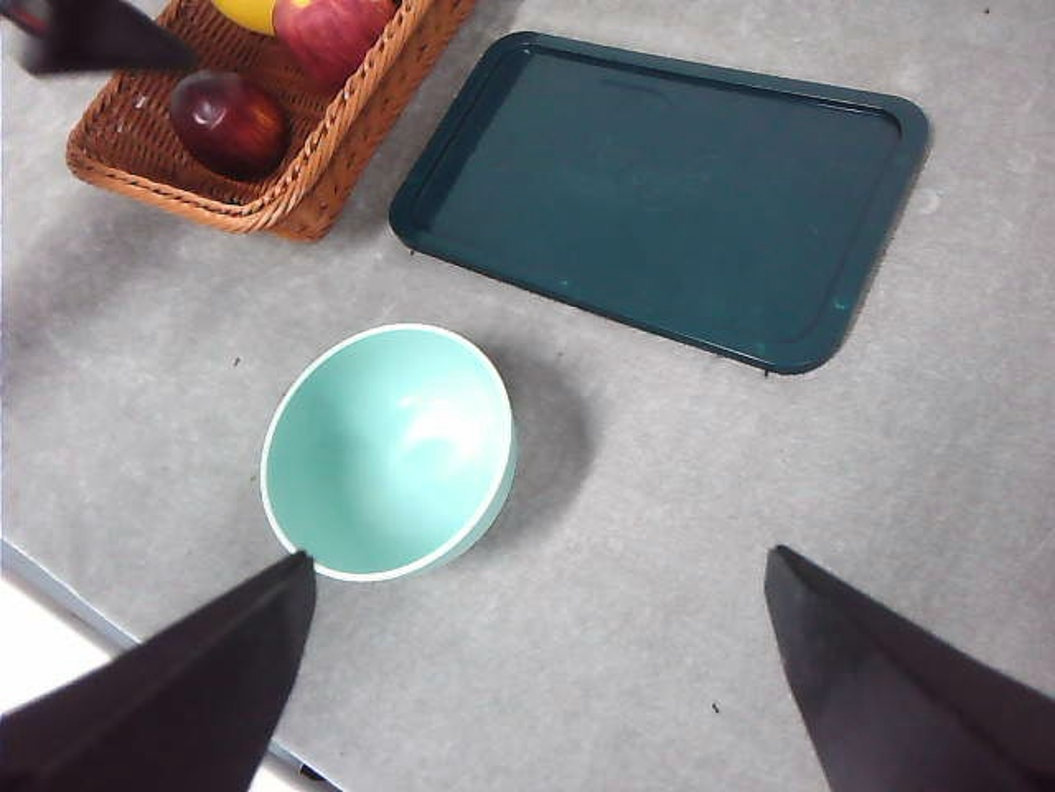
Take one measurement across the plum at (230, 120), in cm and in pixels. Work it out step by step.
Physical span ≈ 5.9 cm
Opposite edges: (199, 163), (256, 86)
Span in pixels = √((256 - 199)² + (163 - 86)²) = 96 px
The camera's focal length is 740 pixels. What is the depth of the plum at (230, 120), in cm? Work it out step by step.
Depth = focal length × physical span / span in pixels = 740 × 5.9 / 96 = 45.5 cm
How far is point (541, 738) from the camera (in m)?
0.317
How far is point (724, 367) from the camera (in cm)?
36.1
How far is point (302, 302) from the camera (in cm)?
44.7
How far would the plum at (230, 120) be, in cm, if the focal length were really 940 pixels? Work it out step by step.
Depth = focal length × physical span / span in pixels = 940 × 5.9 / 96 = 57.8 cm
